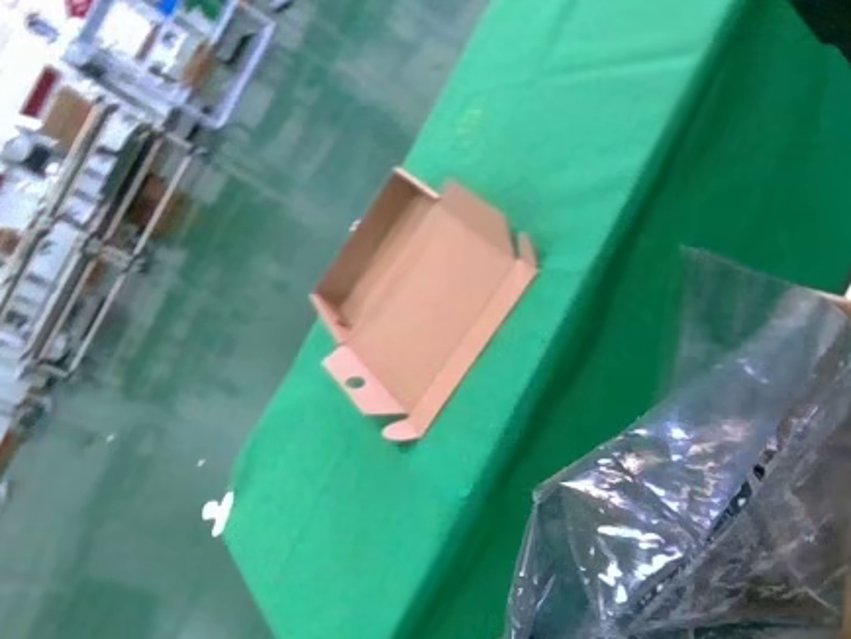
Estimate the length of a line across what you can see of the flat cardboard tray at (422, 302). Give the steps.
Physical size ≈ 29.5 cm
Opposite edges: (345, 395), (481, 201)
Apparent size = sqrt((481 - 345)^2 + (395 - 201)^2) = 237 px
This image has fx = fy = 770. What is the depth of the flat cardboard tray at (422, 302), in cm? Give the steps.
Distance from the camera = focal length * physical size / apparent size = 770 * 29.5 / 237 = 95.8 cm
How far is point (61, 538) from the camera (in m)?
5.164
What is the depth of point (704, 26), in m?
0.819
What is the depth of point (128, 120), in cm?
612.0
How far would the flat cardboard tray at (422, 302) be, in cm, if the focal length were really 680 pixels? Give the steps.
Distance from the camera = focal length * physical size / apparent size = 680 * 29.5 / 237 = 84.6 cm
